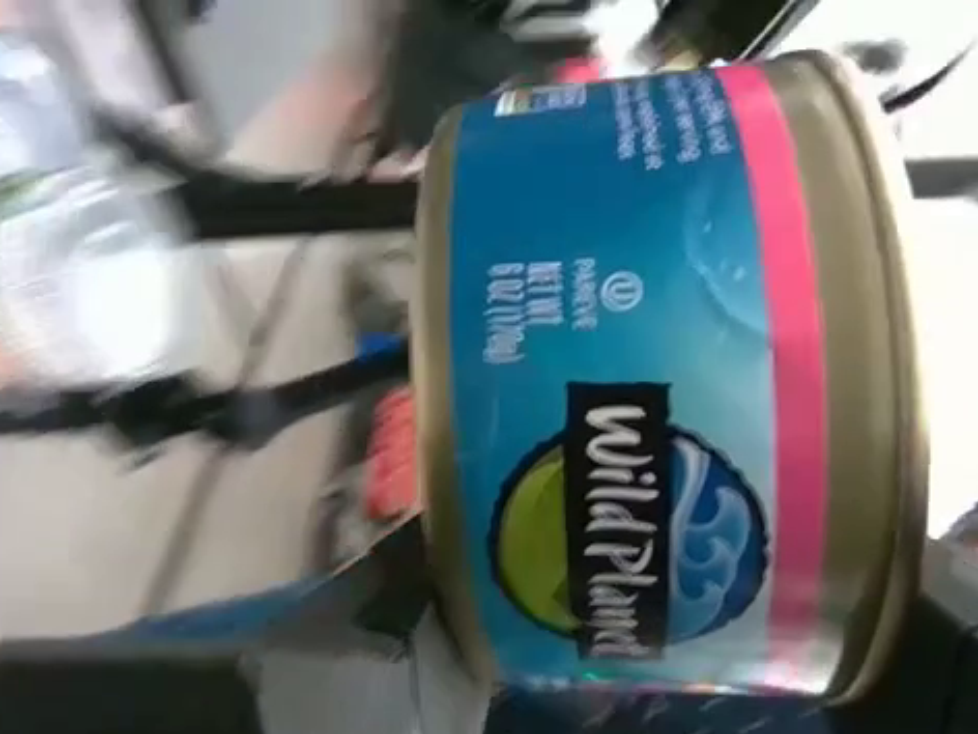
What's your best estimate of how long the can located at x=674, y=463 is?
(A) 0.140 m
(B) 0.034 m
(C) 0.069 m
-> (C)
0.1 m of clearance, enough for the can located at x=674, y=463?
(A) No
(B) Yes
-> (B)
